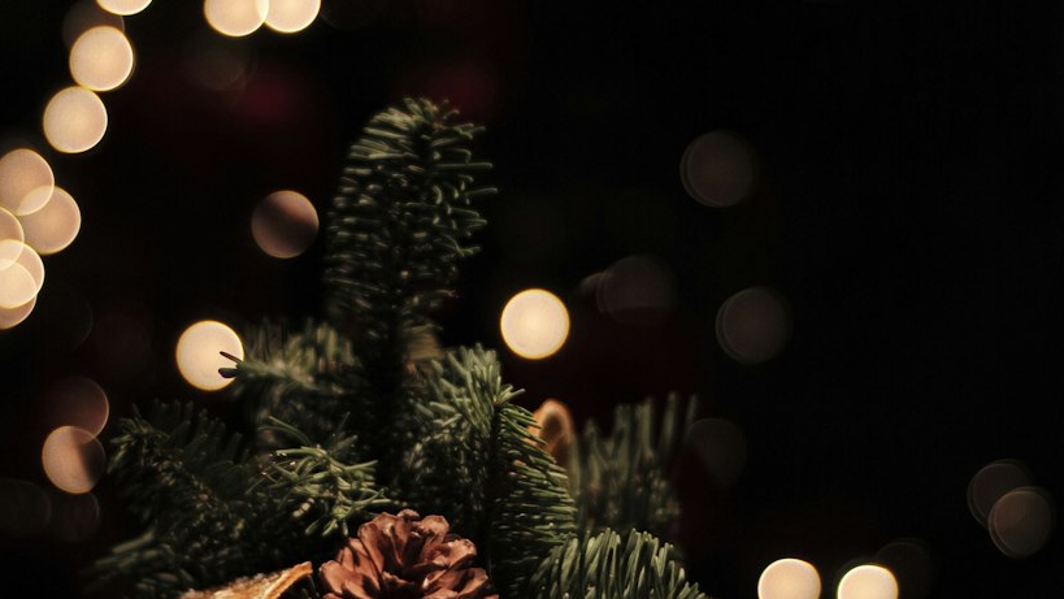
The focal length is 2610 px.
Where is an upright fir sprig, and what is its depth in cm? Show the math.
Pixel: (399, 248)
Endpoints: (383, 455), (426, 100)
Apparent size = sqrt((426 - 383)^2 + (455 - 100)^2) = 358 px
Real size: about 10.7 cm
Distance = focal length * real size / apparent size = 2610 * 10.7 / 358 = 78.0 cm
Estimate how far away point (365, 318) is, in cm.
79.2
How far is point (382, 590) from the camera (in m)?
0.714
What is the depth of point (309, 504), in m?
0.758
